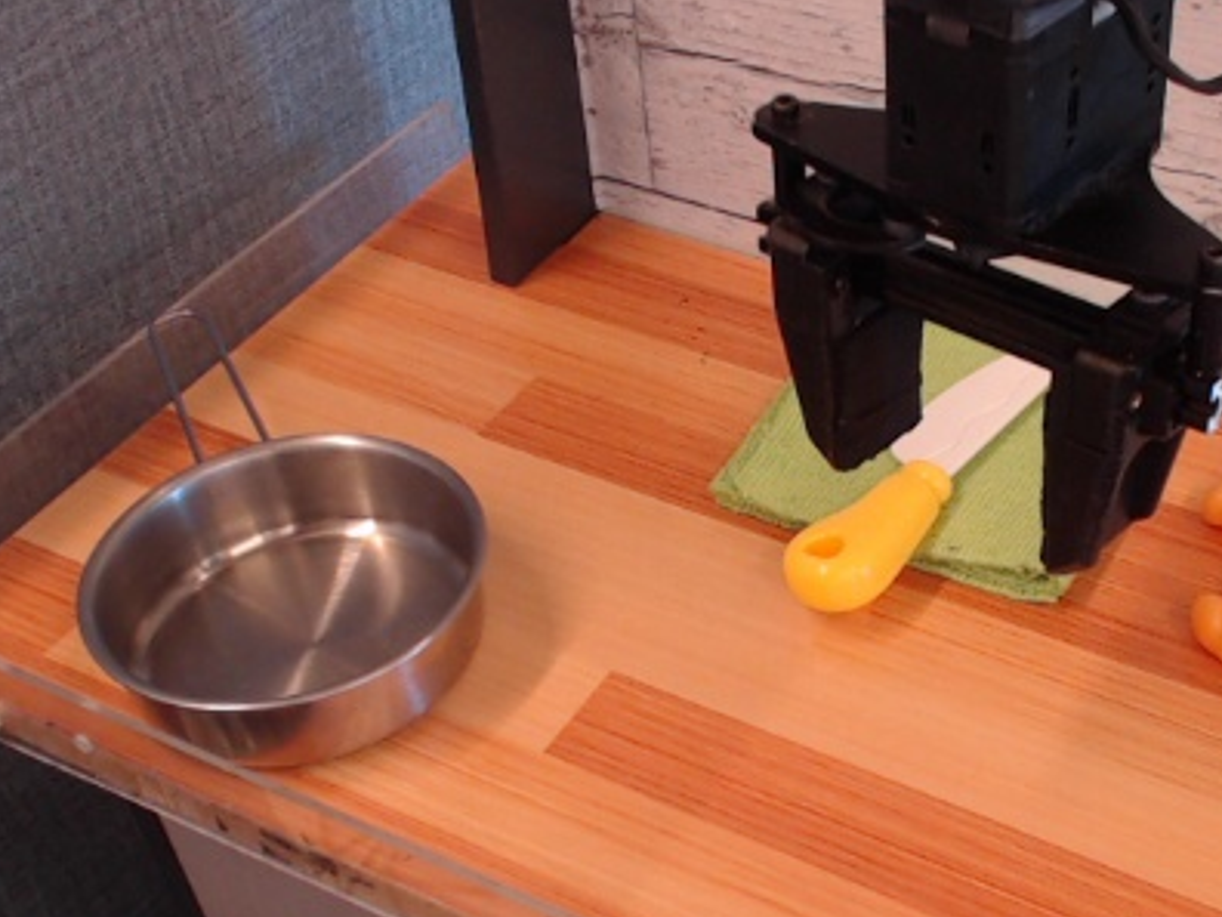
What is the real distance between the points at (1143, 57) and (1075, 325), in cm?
4.7
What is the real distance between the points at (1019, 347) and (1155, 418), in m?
0.03
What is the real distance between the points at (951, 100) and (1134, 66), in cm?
3.6
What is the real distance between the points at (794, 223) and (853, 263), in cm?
1.3
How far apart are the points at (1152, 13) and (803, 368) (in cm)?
9.3
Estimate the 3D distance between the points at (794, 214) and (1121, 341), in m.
0.07
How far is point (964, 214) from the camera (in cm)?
31.5
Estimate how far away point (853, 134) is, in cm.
34.0
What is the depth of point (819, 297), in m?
0.35
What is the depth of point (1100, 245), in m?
0.31
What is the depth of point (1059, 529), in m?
0.34
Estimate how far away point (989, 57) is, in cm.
29.4
